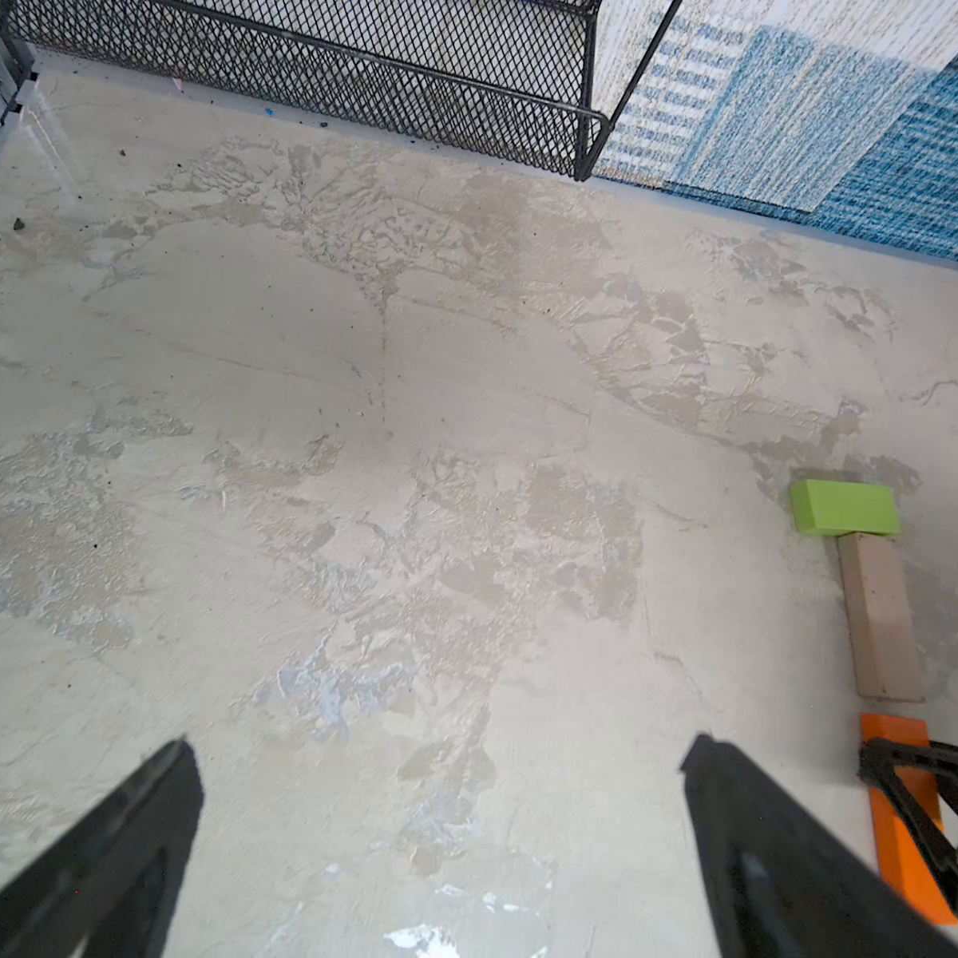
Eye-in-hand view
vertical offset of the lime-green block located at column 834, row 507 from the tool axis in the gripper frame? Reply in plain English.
It's 8.2 cm down.
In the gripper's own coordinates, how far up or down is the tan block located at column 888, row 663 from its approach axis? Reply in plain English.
The gripper should go 14.6 cm down.
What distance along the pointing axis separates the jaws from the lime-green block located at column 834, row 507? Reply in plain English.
22.3 cm ahead.
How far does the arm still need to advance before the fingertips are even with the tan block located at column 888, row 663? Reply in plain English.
Something like 16.6 cm.
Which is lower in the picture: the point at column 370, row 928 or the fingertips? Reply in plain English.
The point at column 370, row 928 is lower in the picture.
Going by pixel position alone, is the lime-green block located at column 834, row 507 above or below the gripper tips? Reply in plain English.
In the image, the lime-green block located at column 834, row 507 is above the gripper tips.
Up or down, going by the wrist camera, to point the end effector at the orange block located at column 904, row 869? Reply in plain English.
Down in the wrist-cam view.
